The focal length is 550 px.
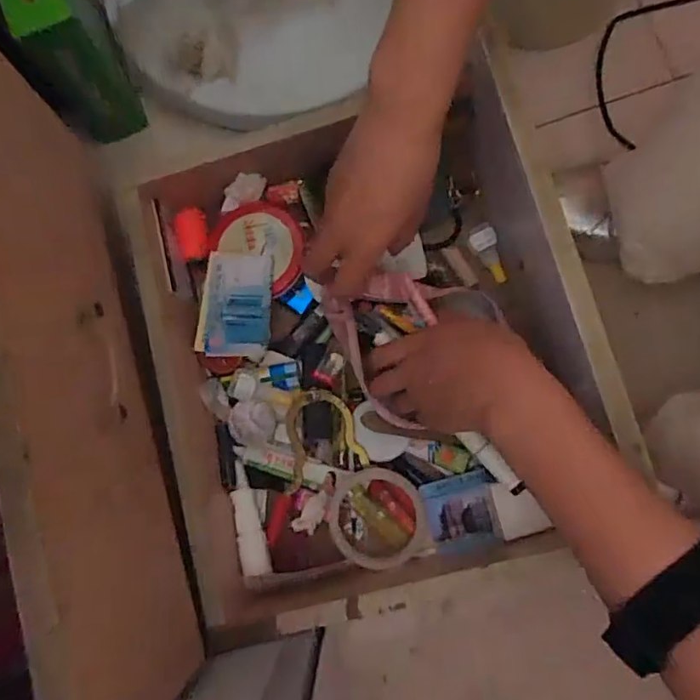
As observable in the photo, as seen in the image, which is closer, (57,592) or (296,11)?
(57,592)

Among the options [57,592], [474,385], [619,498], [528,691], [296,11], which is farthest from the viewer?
[296,11]

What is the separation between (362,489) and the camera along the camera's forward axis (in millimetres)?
442

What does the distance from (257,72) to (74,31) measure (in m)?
0.155

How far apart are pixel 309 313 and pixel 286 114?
0.192 meters

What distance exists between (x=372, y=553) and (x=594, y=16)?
21.12 inches

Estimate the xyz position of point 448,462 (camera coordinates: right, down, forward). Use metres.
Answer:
(0.080, 0.091, 0.446)

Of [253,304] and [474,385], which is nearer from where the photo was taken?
[474,385]

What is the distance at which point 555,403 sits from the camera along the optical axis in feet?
0.966

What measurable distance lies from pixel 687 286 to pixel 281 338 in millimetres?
360

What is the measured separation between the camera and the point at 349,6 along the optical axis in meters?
0.501

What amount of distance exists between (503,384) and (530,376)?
15 mm

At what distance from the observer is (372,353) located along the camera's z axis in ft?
1.341

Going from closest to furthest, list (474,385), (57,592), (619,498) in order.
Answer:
1. (57,592)
2. (619,498)
3. (474,385)

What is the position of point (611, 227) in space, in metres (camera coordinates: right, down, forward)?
(0.224, -0.105, 0.470)

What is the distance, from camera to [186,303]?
0.460m

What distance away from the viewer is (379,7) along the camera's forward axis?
505 mm

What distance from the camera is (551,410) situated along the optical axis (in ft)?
0.960

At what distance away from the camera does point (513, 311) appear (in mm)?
447

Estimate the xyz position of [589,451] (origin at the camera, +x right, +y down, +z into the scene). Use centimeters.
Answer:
(12.1, 5.1, 27.6)

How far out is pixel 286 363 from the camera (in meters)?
0.466

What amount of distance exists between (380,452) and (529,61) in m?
0.404
